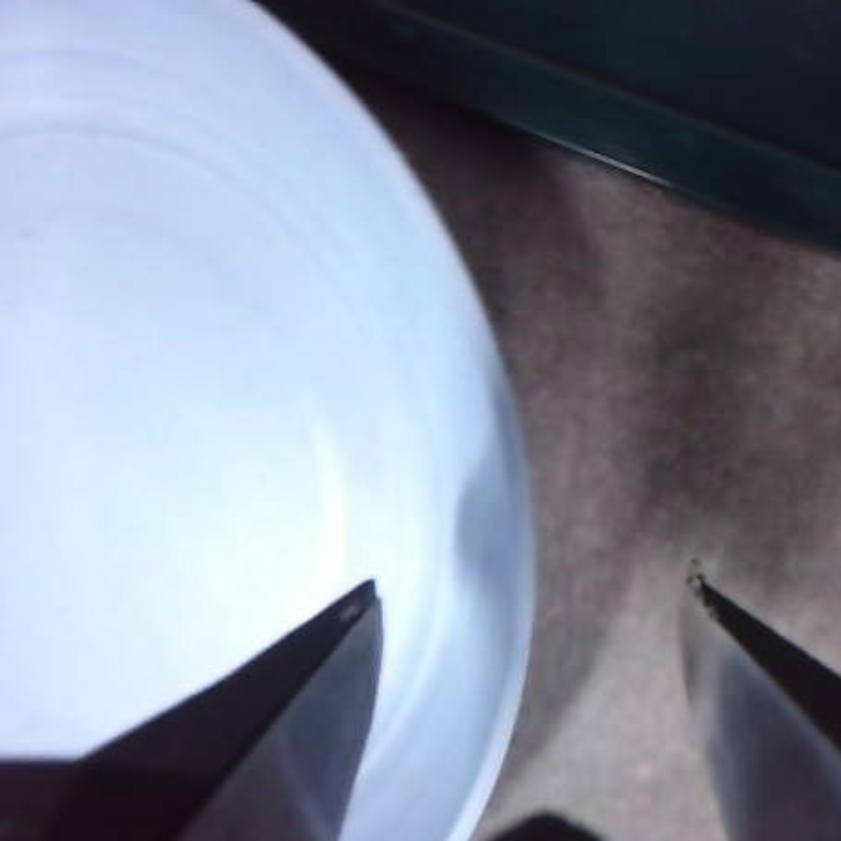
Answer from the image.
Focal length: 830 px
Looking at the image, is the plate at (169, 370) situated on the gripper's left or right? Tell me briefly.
Easy: left.

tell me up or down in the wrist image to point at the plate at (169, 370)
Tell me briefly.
Up, in the camera frame.

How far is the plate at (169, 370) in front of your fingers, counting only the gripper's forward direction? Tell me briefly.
About 40 millimetres, forward only.

